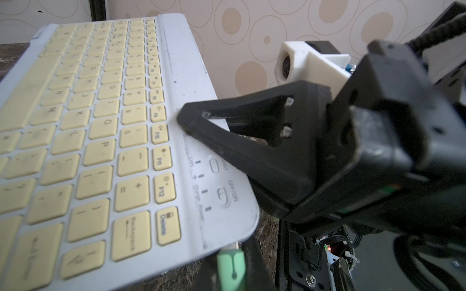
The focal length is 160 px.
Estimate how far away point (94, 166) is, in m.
0.089
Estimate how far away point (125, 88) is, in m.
0.122
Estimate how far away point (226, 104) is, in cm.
10.4
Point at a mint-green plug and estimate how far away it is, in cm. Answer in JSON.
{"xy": [230, 265], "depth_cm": 6.6}
